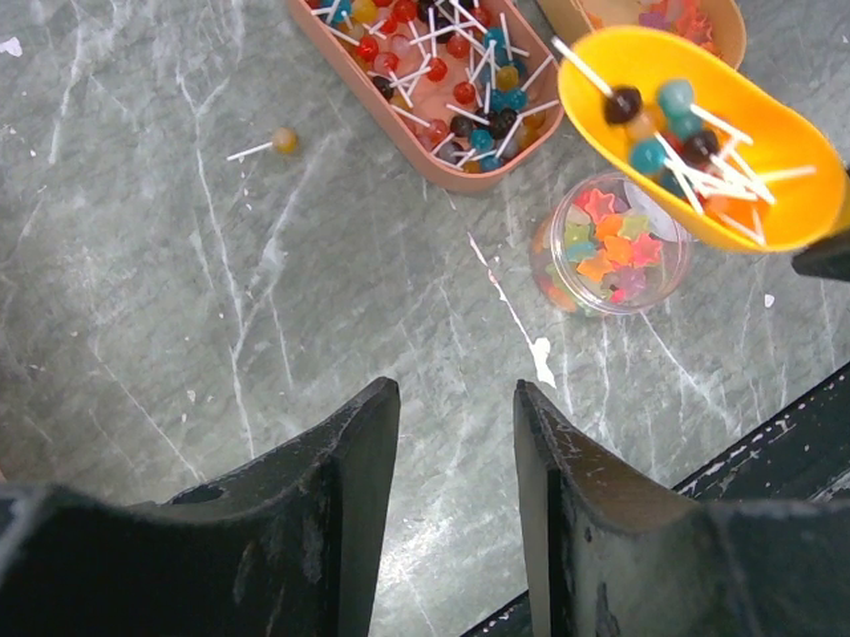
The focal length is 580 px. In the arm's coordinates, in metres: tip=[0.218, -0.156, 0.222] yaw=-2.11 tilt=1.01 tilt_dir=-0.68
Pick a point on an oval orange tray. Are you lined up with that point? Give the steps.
Oval orange tray: pixel (413, 142)
Going straight down, the gripper lands at: (394, 384)
Error right in the picture ≈ 0.003 m
Error up in the picture ≈ 0.138 m
Picture right, in the arm's axes = (cos(yaw), sin(yaw)) = (cos(-2.11), sin(-2.11)) = (-0.513, -0.858)
Picture up, in the arm's axes = (-sin(yaw), cos(yaw)) = (0.858, -0.513)
Move = error right * picture right + error up * picture up = 0.003 * (-0.513, -0.858) + 0.138 * (0.858, -0.513) = (0.117, -0.073) m
Target = tip + move = (0.218, -0.156) + (0.117, -0.073) = (0.335, -0.229) m
Distance to move = sqrt(0.117^2 + (-0.073)^2) = 0.138 m
Lined up (within 0.02 m)? 0.138 >= 0.02, so no
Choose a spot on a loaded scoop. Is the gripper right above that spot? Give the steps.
Loaded scoop: pixel (781, 186)
Going straight down, the gripper lands at: (394, 384)
Error right in the picture ≈ 0.142 m
Error up in the picture ≈ 0.082 m
Picture right, in the arm's axes = (cos(yaw), sin(yaw)) = (cos(-2.11), sin(-2.11)) = (-0.513, -0.858)
Picture up, in the arm's axes = (-sin(yaw), cos(yaw)) = (0.858, -0.513)
Move = error right * picture right + error up * picture up = 0.142 * (-0.513, -0.858) + 0.082 * (0.858, -0.513) = (-0.002, -0.164) m
Target = tip + move = (0.218, -0.156) + (-0.002, -0.164) = (0.216, -0.320) m
Distance to move = sqrt((-0.002)^2 + (-0.164)^2) = 0.164 m
Lined up (within 0.02 m)? 0.164 >= 0.02, so no
